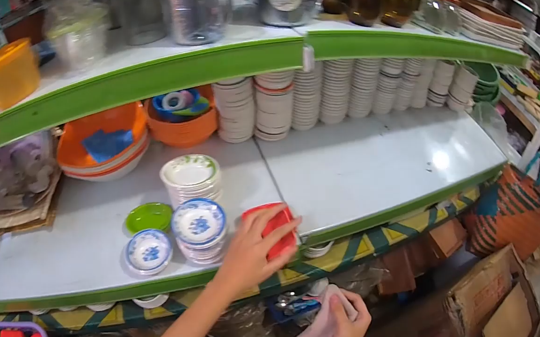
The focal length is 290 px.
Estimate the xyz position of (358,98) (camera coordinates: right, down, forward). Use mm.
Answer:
(253, -196, 771)

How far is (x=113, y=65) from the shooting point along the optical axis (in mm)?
302

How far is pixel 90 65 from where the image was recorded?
29.8cm

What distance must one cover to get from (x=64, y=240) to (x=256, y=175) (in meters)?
0.47

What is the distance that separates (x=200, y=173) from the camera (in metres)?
0.49

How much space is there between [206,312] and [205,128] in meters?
0.42

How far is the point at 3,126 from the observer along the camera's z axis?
245 millimetres

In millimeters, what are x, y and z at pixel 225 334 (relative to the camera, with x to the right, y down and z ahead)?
(-123, 526, 797)

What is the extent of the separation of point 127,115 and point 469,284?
1.01 metres

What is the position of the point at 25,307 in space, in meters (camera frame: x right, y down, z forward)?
(-0.533, 0.314, 0.413)

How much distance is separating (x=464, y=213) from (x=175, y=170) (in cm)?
97.0

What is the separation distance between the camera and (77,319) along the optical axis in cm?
50.2

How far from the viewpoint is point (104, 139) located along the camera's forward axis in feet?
2.09

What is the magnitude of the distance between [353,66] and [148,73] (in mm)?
553

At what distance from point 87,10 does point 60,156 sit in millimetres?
417

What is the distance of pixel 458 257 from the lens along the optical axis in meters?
0.85

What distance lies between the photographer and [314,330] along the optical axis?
1.370 feet

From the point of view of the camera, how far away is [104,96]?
28.9cm
